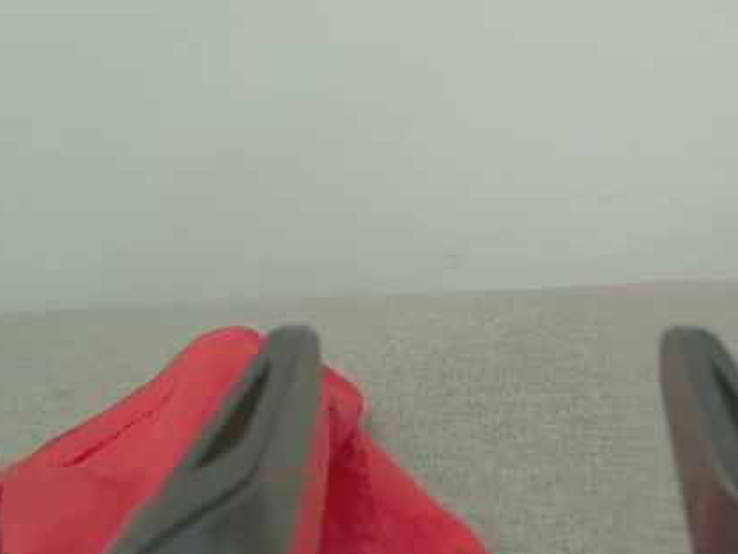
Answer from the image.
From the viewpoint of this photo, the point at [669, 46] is 0.50 m away.
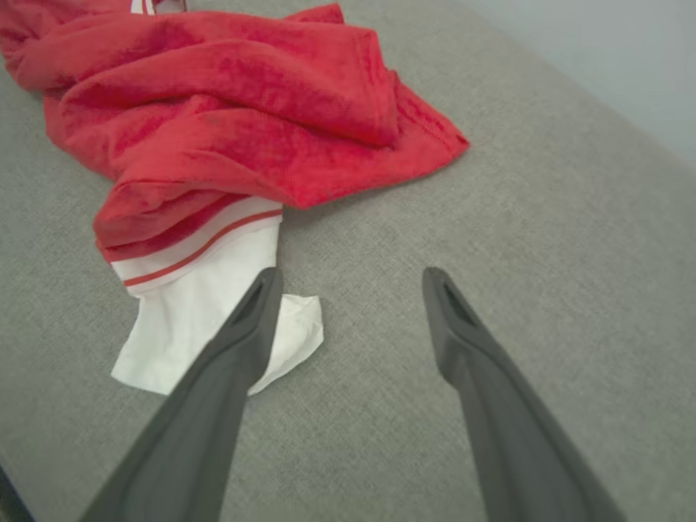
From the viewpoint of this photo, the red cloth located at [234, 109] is 0.19 m away.
